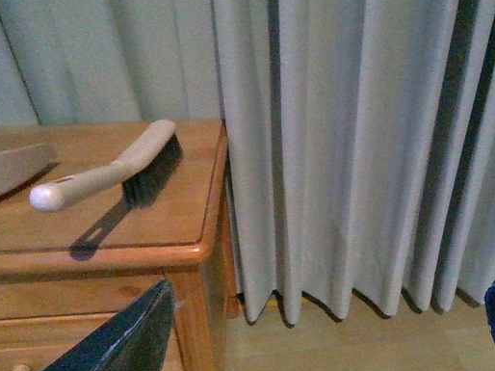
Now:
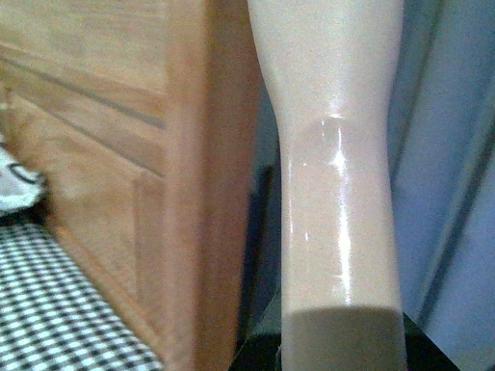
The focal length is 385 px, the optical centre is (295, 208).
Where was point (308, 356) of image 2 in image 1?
moved
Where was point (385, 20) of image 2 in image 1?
moved
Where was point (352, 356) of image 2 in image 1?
moved
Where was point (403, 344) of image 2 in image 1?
on the gripper
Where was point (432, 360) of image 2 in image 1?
on the gripper
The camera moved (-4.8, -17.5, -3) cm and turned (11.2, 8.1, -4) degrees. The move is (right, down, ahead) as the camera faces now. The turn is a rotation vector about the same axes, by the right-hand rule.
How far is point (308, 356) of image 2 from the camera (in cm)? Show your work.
In image 1: it moved, so can't triangulate
Depth by eye ≈ 6.5 cm
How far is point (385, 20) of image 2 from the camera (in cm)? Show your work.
In image 1: it moved, so can't triangulate
Depth by eye ≈ 8.4 cm
